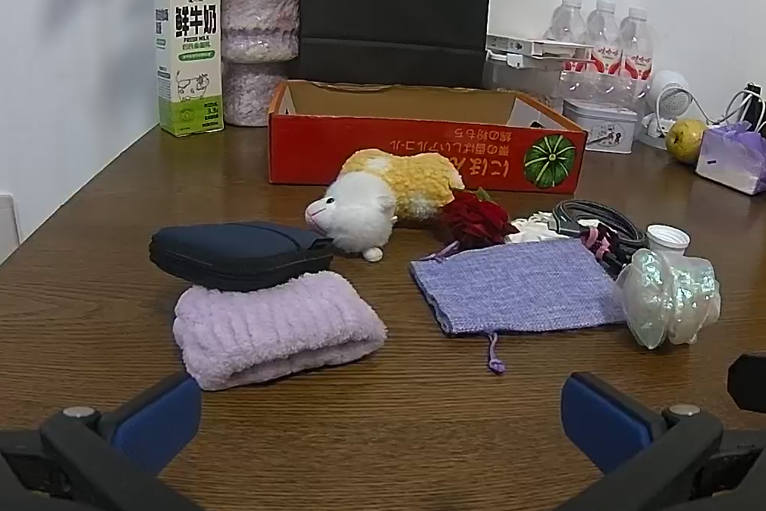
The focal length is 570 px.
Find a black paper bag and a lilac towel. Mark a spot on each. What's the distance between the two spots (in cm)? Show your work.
Black paper bag: at (394, 3), depth ≈ 72.0 cm
Lilac towel: at (310, 322), depth ≈ 27.5 cm
Difference in the image plane ≈ 36.1 cm
Depth difference = 72.0 - 27.5 = 44.5 cm
Distance = √(difference in the image plane² + depth difference²) = √(36.1² + 44.5²) = 57.3 cm
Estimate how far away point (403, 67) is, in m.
0.751
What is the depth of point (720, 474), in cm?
8.1
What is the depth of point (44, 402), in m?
0.245
